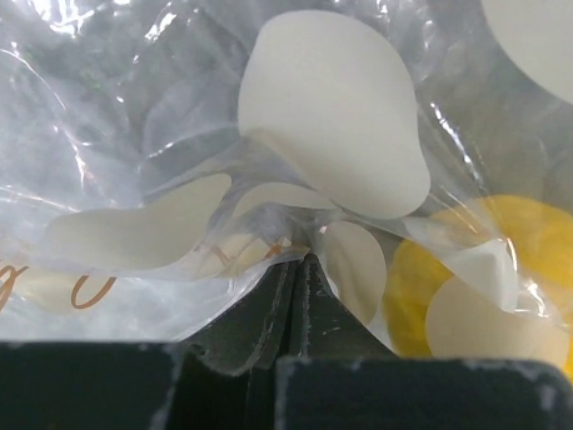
Operator: the depth at pixel (x=394, y=215)?
Robot: 126 mm
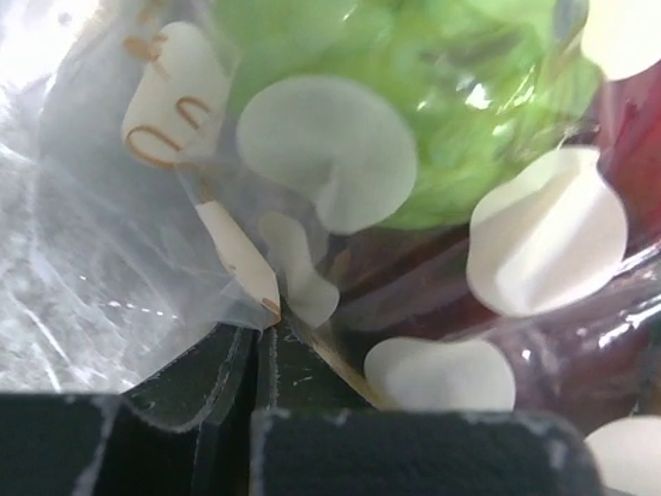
Operator: the depth at pixel (x=86, y=240)?
Robot: 149 mm
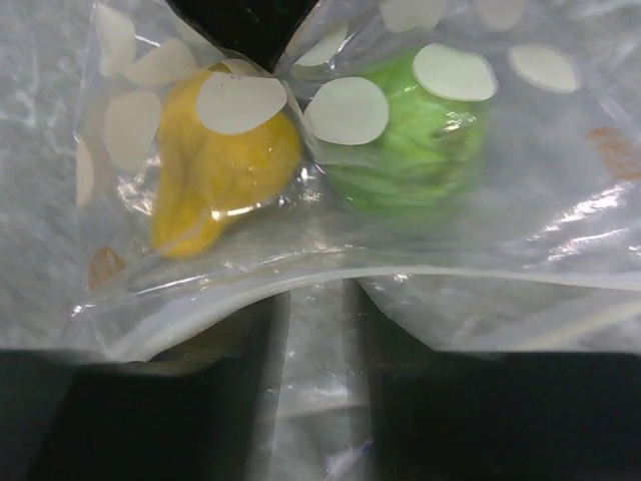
Operator: the depth at pixel (x=10, y=148)?
Robot: 214 mm
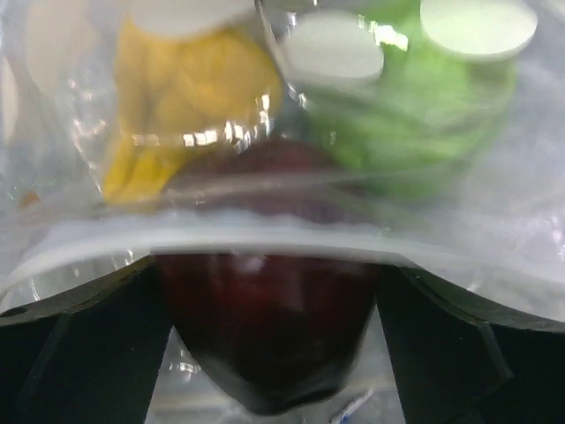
Operator: the depth at pixel (x=111, y=58)?
Robot: 172 mm
